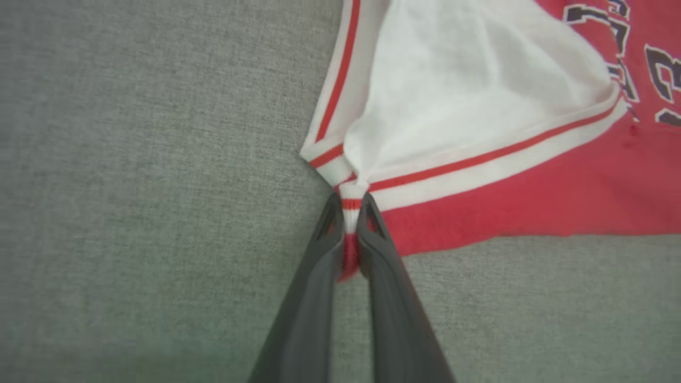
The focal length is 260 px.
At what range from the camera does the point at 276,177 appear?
0.10 m

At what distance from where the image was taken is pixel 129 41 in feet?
0.31

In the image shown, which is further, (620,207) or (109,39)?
(620,207)

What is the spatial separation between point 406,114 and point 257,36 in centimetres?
6.9

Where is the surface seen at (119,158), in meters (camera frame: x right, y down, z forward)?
(-0.078, -0.008, 0.089)

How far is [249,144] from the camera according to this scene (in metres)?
0.10

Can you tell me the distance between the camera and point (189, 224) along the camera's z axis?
92mm

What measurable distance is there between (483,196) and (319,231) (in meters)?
0.08

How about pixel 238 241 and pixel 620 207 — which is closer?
pixel 238 241

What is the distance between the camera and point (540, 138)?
0.390 ft

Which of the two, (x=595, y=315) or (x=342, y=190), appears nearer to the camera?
(x=342, y=190)

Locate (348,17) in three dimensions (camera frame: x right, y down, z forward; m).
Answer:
(0.004, -0.073, 0.114)

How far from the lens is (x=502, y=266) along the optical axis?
115 millimetres

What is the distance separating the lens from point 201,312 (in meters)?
0.09

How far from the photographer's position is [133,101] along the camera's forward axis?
0.303 feet

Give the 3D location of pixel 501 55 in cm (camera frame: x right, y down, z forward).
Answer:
(7.4, -5.8, 11.6)

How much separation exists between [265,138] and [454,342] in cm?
11.6

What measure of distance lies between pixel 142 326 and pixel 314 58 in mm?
119

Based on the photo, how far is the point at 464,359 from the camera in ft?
0.36

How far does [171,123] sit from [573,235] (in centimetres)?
18.6

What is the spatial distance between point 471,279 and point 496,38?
10.8 centimetres
